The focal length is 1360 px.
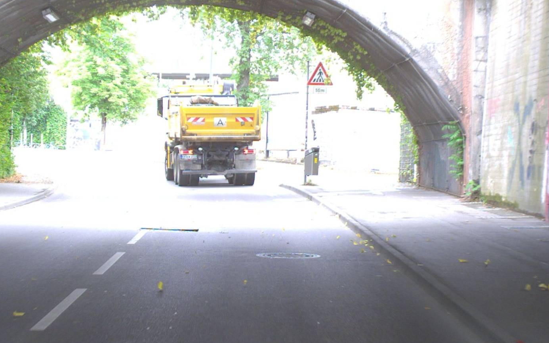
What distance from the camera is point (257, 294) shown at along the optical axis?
13600 millimetres

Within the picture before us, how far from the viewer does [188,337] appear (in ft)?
34.6

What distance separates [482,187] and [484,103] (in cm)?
198

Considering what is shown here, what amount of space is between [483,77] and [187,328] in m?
21.9

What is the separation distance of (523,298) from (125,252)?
7.20 meters

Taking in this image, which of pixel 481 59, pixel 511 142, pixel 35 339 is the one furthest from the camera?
pixel 481 59

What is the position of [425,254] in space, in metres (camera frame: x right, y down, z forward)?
(1.92, 1.05, 17.26)

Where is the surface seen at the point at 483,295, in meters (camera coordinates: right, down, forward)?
(1.97, 1.16, 12.80)

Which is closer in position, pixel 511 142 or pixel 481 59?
pixel 511 142

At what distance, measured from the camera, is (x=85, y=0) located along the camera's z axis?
3606 cm

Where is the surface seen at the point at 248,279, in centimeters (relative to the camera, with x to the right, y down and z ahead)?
(-28, 119, 1505)

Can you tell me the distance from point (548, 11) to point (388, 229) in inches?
267

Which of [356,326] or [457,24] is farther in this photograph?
[457,24]

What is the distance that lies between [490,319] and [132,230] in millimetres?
12562

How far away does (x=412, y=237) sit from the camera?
66.3ft

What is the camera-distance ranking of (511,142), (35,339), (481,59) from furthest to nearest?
1. (481,59)
2. (511,142)
3. (35,339)

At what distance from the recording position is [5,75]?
39730 millimetres

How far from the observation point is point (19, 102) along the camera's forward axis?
45.0 m

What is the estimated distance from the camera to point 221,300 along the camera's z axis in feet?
43.5

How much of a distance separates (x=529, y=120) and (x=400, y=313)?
629 inches

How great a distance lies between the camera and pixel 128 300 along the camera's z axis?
42.3ft

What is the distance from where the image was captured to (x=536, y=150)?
26642 millimetres

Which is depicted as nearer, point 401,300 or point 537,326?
point 537,326
